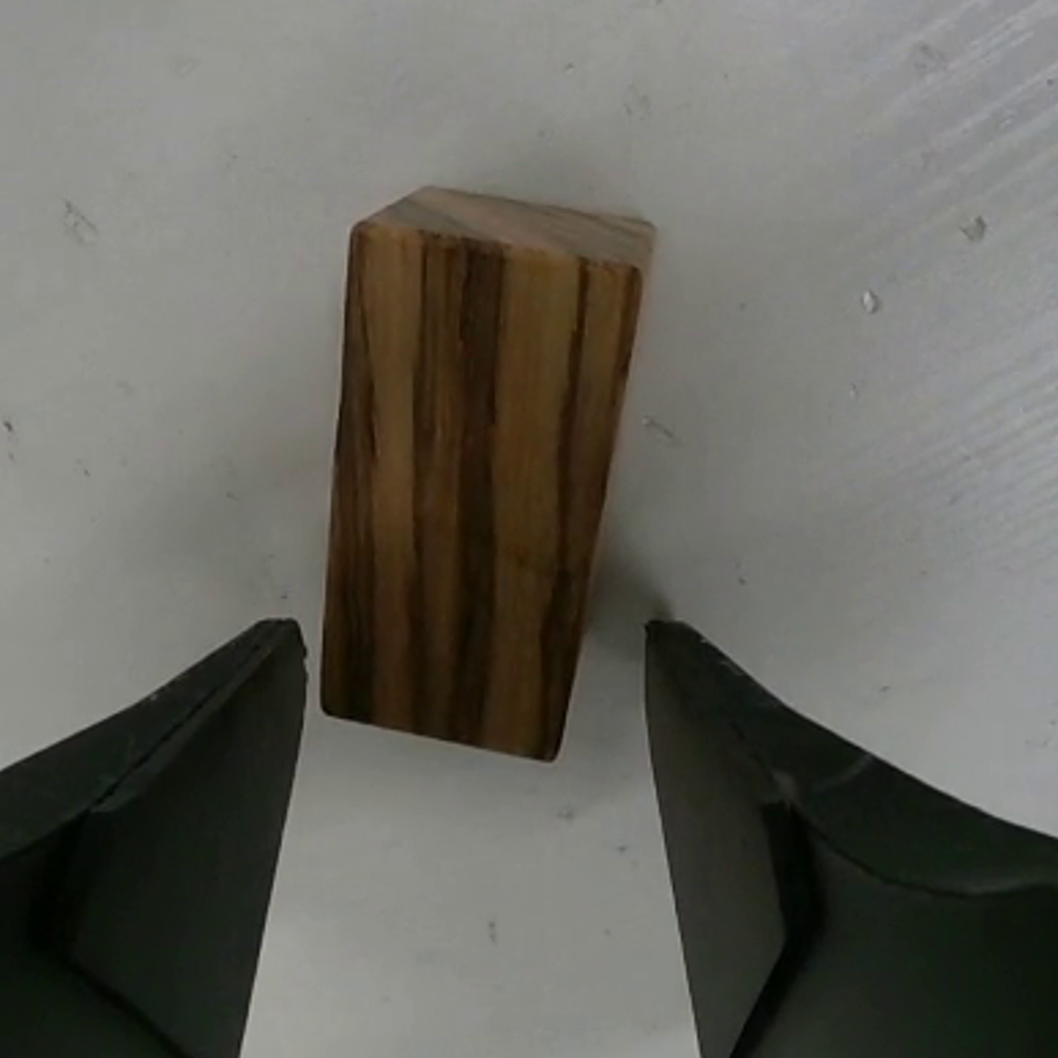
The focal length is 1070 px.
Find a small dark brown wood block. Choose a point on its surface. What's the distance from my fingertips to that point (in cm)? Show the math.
Where the fingertips would meet: pixel (465, 643), depth ~ 14.9 cm
Small dark brown wood block: pixel (490, 307), depth ~ 10.6 cm
Ahead = object depth - fingertip depth = 10.6 - 14.9 = -4.3 cm
Right of the fingertips ~ 0.4 cm
Down from the fingertips ~ -3.8 cm
Total distance = sqrt(ahead**2 + right**2 + down**2) = sqrt((-4.3)**2 + 0.4**2 + (-3.8)**2) = 5.8 cm
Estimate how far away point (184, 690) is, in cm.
11.5
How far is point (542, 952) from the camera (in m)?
0.178
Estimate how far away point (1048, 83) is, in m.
0.114
